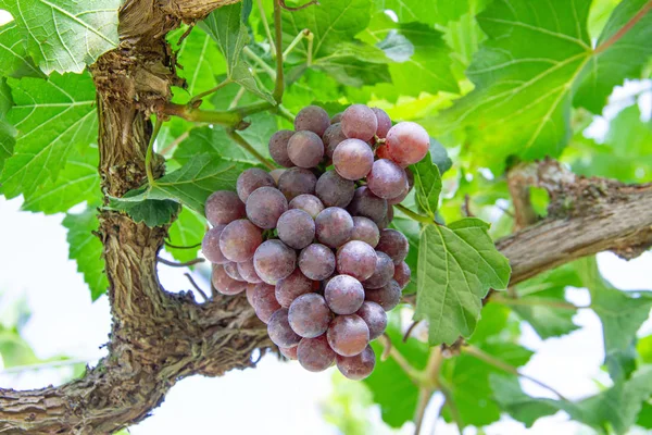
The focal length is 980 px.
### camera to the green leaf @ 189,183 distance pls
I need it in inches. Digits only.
20

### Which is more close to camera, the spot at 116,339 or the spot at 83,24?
spot at 83,24

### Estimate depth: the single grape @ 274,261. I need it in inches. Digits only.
18

